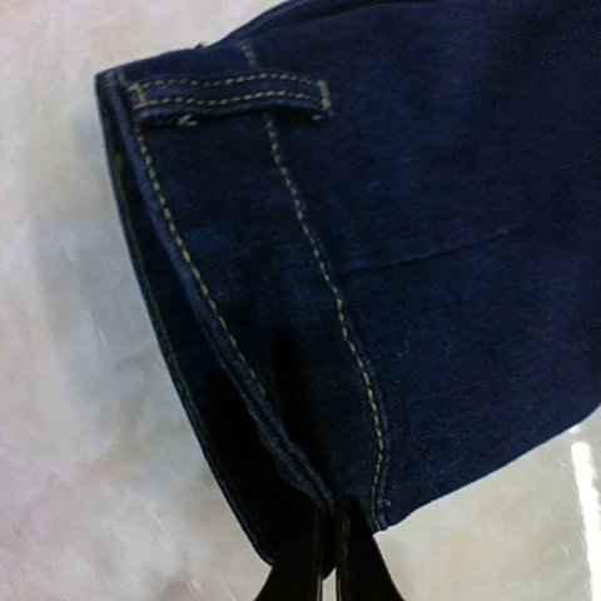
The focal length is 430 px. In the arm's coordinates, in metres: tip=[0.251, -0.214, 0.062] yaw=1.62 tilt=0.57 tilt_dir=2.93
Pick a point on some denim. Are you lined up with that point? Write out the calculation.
Denim: at (421, 224)
Spot straight below the gripper: (303, 453)
Gap right in the image ≈ 0.047 m
Gap up in the image ≈ 0.089 m
Image right, in the arm's axes = (cos(yaw), sin(yaw)) = (cos(1.62), sin(1.62)) = (-0.049, 0.999)
Image up, in the arm's axes = (-sin(yaw), cos(yaw)) = (-0.999, -0.049)
Move = gap right × image right + gap up × image up = 0.047 × (-0.049, 0.999) + 0.089 × (-0.999, -0.049) = (-0.091, 0.043) m
Goal = tip + move = (0.251, -0.214) + (-0.091, 0.043) = (0.160, -0.171) m
Distance to move = √((-0.091)² + 0.043²) = 0.101 m
Lined up (within 0.02 m)? 0.101 ≥ 0.02, so no
